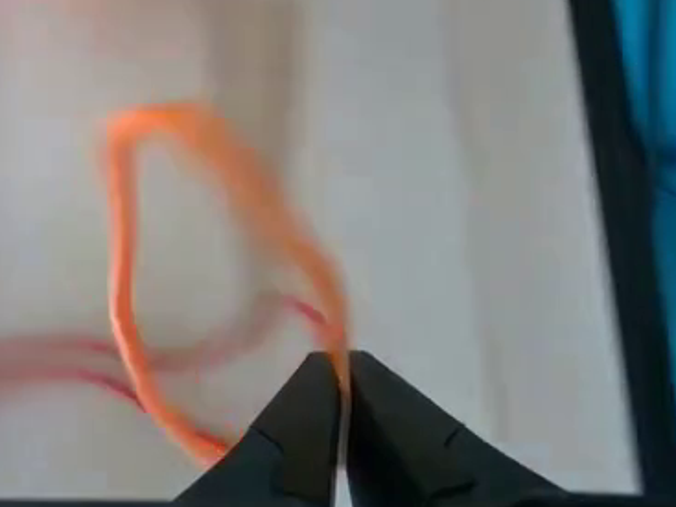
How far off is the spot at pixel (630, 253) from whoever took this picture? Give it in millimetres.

Approximately 215 mm.

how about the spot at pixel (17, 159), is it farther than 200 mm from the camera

No.

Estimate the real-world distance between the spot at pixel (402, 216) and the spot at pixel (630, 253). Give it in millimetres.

Approximately 85 mm.

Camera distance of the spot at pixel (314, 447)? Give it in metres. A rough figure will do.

Approximately 0.07 m.

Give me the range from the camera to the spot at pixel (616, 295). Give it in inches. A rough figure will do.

Approximately 8 in.

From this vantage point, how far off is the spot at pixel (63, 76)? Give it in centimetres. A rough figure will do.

Approximately 17 cm.

